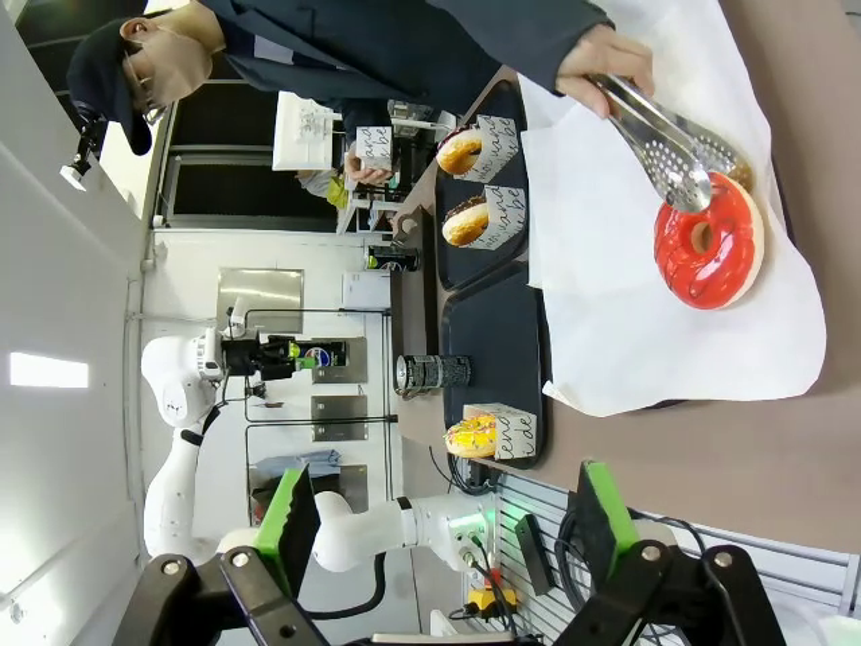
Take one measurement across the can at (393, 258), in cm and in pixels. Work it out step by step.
Real span ≈ 11.5 cm
Opposite edges: (364, 257), (418, 260)
Apparent span = √((418 − 364)² + (260 − 257)²) = 54 px
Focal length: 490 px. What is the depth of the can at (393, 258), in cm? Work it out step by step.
Distance from the camera = focal length × real span ÷ apparent span = 490 × 11.5 ÷ 54 = 104.4 cm
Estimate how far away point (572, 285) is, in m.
0.461
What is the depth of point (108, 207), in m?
2.538
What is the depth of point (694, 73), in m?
0.302
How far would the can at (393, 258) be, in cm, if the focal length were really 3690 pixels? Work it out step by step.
Distance from the camera = focal length × real span ÷ apparent span = 3690 × 11.5 ÷ 54 = 785.8 cm
